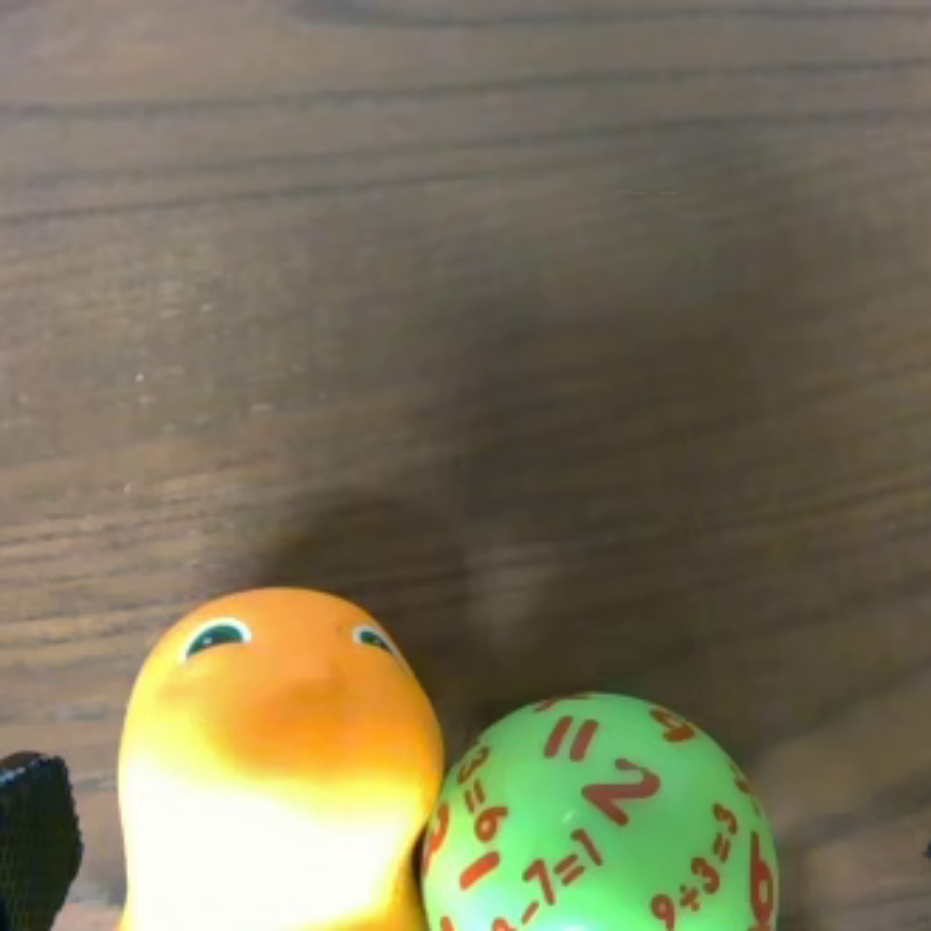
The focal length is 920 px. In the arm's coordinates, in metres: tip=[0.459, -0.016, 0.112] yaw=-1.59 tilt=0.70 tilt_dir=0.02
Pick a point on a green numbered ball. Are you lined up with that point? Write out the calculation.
Green numbered ball: pixel (602, 890)
Spot straight below the gripper: (508, 807)
Gap right in the image ~ 0.014 m
Gap up in the image ~ -0.012 m
Image right, in the arm's axes = (cos(yaw), sin(yaw)) = (cos(-1.59), sin(-1.59)) = (-0.019, -1.000)
Image up, in the arm's axes = (-sin(yaw), cos(yaw)) = (1.000, -0.019)
Move = gap right * image right + gap up * image up = 0.014 * (-0.019, -1.000) + (-0.012) * (1.000, -0.019) = (-0.012, -0.014) m
New position = tip + move = (0.459, -0.016) + (-0.012, -0.014) = (0.447, -0.030) m
Length of the move = sqrt((-0.012)**2 + (-0.014)**2) = 0.018 m
Lined up (within 0.02 m)? 0.018 < 0.02, so yes
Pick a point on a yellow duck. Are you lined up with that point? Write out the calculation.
Yellow duck: pixel (283, 737)
Spot straight below the gripper: (508, 807)
Gap right in the image ~ -0.038 m
Gap up in the image ~ 0.011 m
Image right, in the arm's axes = (cos(yaw), sin(yaw)) = (cos(-1.59), sin(-1.59)) = (-0.019, -1.000)
Image up, in the arm's axes = (-sin(yaw), cos(yaw)) = (1.000, -0.019)
Move = gap right * image right + gap up * image up = -0.038 * (-0.019, -1.000) + 0.011 * (1.000, -0.019) = (0.012, 0.038) m
New position = tip + move = (0.459, -0.016) + (0.012, 0.038) = (0.471, 0.022) m
Length of the move = sqrt(0.012**2 + 0.038**2) = 0.040 m
Lined up (within 0.02 m)? 0.040 >= 0.02, so no
